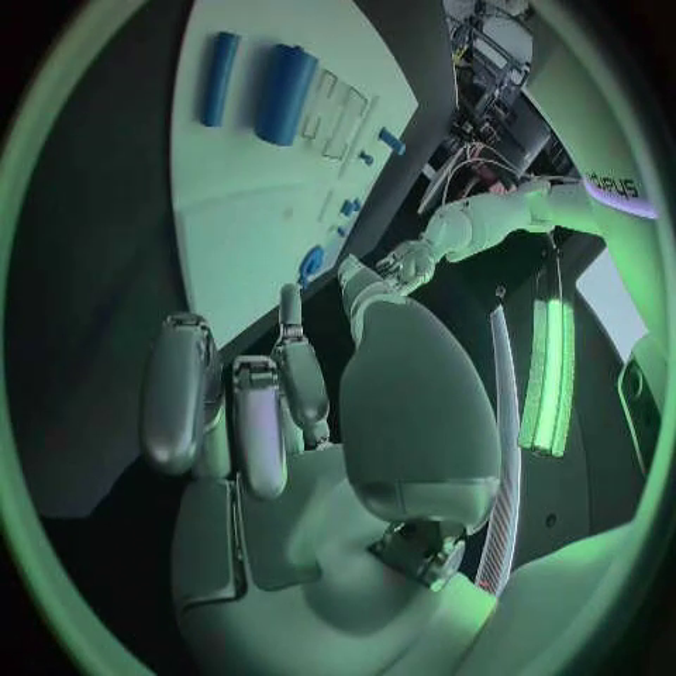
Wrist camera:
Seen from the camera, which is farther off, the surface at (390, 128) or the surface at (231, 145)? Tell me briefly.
The surface at (390, 128).

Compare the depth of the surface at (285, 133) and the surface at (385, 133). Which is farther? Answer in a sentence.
The surface at (385, 133) lies farther out.

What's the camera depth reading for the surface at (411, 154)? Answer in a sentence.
It's 396 mm away.

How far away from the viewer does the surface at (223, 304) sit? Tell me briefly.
Around 224 mm.

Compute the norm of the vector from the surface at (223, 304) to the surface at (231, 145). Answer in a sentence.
It comes to 162 mm.

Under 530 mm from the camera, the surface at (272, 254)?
Yes.

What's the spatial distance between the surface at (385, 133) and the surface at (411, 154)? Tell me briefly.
Around 260 mm.

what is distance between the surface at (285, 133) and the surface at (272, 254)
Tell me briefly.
Around 153 mm.

